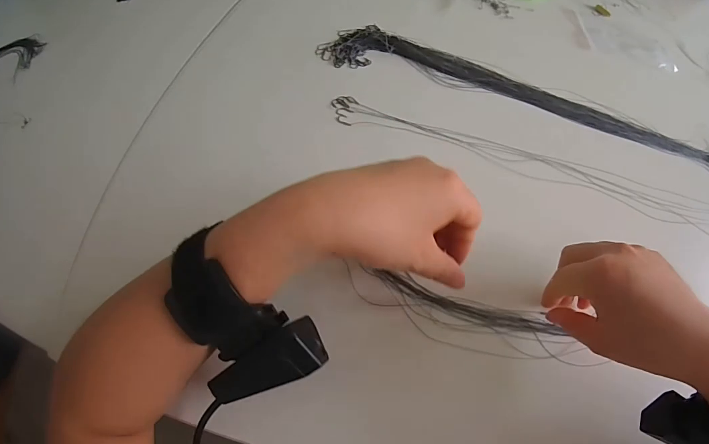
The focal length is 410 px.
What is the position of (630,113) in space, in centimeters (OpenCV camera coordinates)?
(29.7, -13.3, 37.2)

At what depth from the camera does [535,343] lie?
261 mm

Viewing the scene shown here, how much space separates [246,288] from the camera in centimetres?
19.2

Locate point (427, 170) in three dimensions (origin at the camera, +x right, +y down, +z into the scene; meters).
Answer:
(0.039, -0.028, 0.220)

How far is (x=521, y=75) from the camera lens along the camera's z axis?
39.3cm

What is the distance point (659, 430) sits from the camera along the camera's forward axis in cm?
18.8

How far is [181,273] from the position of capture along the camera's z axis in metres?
0.20

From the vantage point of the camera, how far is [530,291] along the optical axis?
0.28 m

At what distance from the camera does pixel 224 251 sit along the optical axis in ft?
0.62

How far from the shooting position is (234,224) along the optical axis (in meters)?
0.20

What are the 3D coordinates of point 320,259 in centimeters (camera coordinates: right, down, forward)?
(-1.6, 1.7, 18.9)

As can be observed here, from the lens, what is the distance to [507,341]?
10.29 inches
